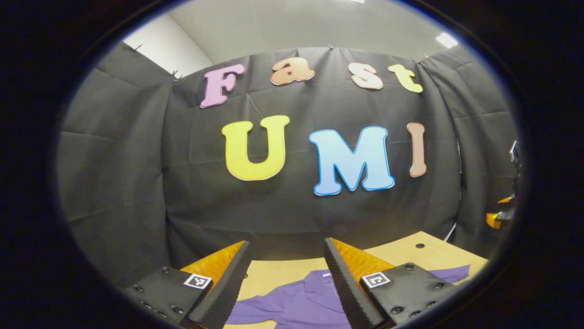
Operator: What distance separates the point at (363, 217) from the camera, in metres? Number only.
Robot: 0.643
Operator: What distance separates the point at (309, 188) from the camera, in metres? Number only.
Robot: 0.677
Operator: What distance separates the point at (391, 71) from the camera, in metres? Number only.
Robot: 0.708
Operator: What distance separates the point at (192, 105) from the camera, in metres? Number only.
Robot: 0.794
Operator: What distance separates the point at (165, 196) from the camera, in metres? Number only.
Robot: 0.731
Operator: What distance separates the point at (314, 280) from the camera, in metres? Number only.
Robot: 0.431
